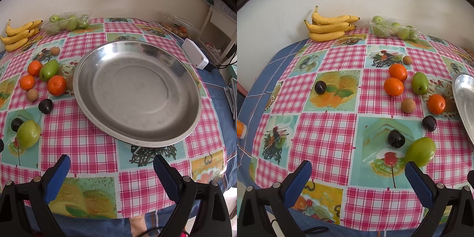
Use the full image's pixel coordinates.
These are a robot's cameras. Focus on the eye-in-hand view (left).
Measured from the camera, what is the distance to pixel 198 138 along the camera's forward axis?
0.571 feet

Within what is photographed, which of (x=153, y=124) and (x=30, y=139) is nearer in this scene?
(x=30, y=139)

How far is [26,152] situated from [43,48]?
317mm

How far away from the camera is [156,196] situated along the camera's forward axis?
0.428 feet

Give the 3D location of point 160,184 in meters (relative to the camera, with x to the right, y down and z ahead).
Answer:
(0.066, 0.097, 0.139)

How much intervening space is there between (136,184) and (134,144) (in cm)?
6.2

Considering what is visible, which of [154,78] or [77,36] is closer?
[154,78]

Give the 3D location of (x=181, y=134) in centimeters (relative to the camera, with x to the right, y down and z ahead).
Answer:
(9.0, 2.1, 14.1)

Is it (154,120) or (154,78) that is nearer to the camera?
(154,120)

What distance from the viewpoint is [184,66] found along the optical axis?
199 millimetres

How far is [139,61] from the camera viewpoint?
0.752 feet

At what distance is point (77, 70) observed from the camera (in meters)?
0.168

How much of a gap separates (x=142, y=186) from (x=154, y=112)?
0.122m

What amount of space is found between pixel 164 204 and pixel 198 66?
14.10 inches

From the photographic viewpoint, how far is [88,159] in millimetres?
149

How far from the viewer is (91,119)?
0.137 metres

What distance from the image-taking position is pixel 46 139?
153 millimetres

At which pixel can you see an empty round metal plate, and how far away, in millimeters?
(139,91), 200 millimeters
